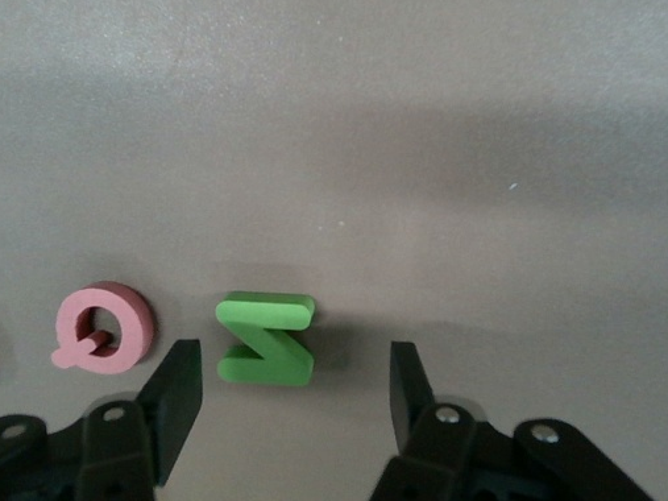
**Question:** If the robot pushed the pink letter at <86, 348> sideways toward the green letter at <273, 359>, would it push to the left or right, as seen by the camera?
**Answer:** right

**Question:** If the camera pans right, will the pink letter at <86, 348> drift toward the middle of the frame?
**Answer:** no

